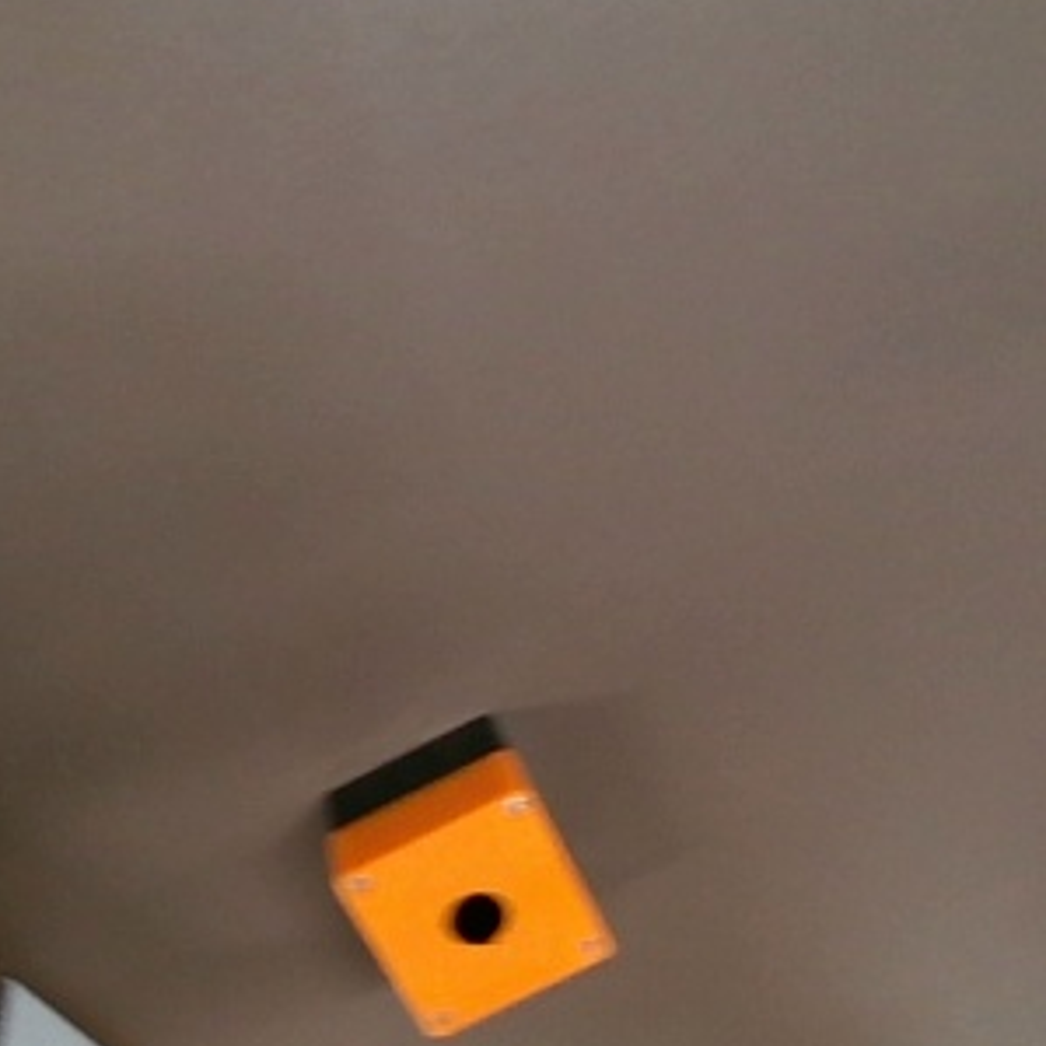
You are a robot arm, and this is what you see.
- breadth of the orange box at (x=460, y=890): 8cm.
